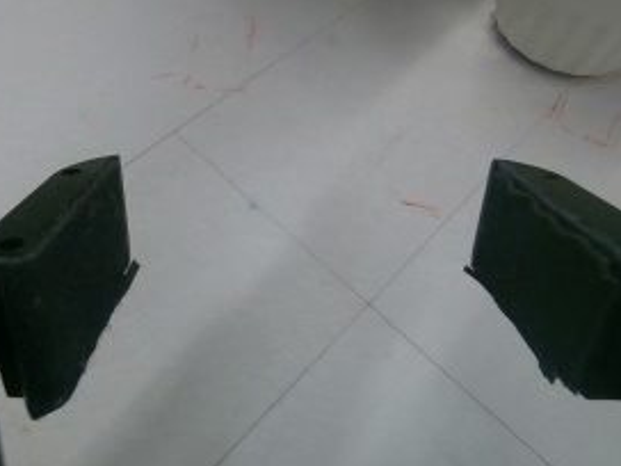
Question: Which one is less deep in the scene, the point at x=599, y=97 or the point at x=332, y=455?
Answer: The point at x=332, y=455 is nearer the lens.

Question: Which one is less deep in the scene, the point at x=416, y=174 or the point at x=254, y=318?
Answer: The point at x=254, y=318 is nearer the lens.

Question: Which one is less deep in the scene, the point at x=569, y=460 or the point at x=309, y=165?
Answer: The point at x=569, y=460 is nearer the lens.

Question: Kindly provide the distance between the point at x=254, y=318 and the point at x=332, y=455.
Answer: About 44 millimeters, straight-line.

